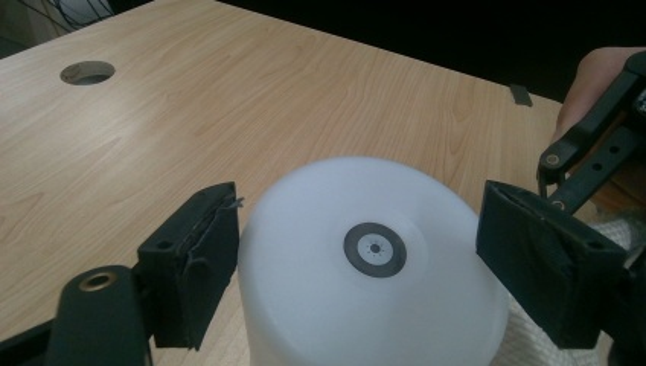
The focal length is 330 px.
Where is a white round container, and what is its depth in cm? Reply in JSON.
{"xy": [370, 290], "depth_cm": 8.4}
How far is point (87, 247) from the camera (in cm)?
21.5
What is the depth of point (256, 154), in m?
0.292
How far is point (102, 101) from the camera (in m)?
0.318
